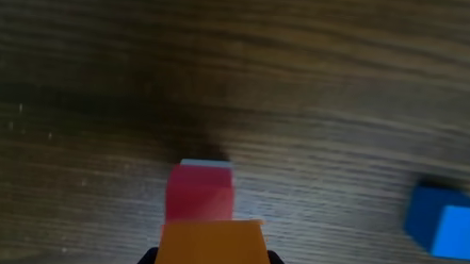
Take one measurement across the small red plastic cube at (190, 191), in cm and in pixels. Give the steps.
Actual size ≈ 2.5 cm
Endpoints: (166, 191), (233, 191)
Size in the image = 233 - 166 = 67 px
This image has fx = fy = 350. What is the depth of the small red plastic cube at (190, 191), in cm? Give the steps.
Depth = focal length × actual size / size in the image = 350 × 2.5 / 67 = 13.1 cm
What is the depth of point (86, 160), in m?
0.180
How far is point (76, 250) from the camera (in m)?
0.191
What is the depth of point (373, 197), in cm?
18.3
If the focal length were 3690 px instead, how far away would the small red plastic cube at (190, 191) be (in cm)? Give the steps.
Depth = focal length × actual size / size in the image = 3690 × 2.5 / 67 = 137.7 cm
